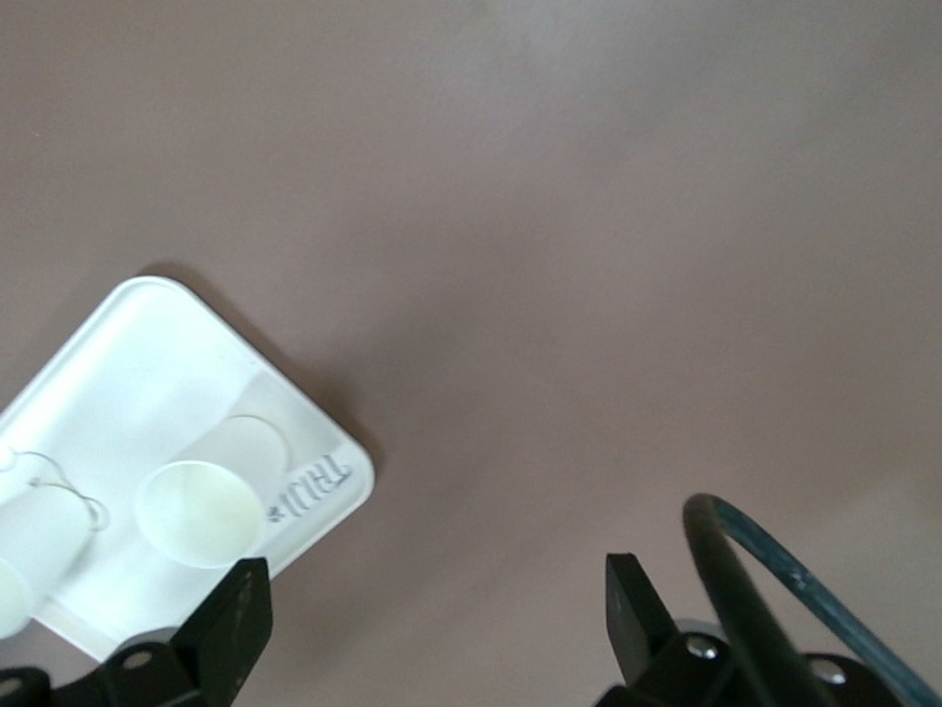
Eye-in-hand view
The tray at (146, 370) sideways from the fingers: how far (inches)? Roughly is fine. Say it as you would aloud.
=> Left: eight inches.
The tray at (146, 370): still ahead of the fingertips after they advance 7 inches in the direction they face? True or false?
=> True.
In the gripper frame, where vertically is the tray at (146, 370) compared with the gripper's line of pointing (inches)? Roughly is fine. Say it as you would aloud.
=> Up: one inch.
